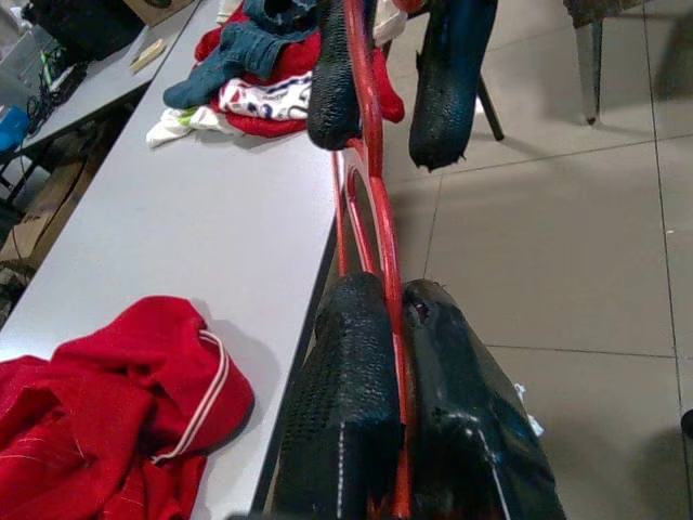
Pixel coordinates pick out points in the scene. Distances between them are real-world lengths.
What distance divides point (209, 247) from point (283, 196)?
0.393ft

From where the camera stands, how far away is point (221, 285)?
1.691 ft

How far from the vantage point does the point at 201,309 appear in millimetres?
514

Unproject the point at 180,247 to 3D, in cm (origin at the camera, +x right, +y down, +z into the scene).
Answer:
(-23.1, -2.0, 60.7)

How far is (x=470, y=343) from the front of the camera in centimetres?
6.6

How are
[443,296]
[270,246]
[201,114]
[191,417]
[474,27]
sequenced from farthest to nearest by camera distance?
[201,114] → [270,246] → [191,417] → [474,27] → [443,296]

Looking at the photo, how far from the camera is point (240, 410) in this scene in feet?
1.255

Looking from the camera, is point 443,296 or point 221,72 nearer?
point 443,296

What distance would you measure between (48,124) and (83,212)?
85.3 centimetres

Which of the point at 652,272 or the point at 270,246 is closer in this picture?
the point at 270,246

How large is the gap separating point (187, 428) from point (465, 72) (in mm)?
352

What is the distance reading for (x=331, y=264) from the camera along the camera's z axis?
0.466m

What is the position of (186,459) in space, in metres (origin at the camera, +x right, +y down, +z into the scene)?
(-0.142, 0.173, 0.389)

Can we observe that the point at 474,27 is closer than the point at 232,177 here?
Yes

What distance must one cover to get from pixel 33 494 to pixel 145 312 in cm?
18.2

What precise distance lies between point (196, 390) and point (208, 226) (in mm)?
278

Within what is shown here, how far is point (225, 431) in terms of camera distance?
1.239ft

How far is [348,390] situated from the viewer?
0.059 metres

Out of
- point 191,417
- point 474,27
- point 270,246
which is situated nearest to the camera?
point 474,27

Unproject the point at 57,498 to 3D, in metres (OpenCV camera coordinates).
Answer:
(-0.230, 0.186, 0.353)

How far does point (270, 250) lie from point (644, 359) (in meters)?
0.774

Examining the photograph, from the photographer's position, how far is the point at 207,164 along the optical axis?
691 mm

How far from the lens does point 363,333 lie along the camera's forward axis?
6.6 centimetres
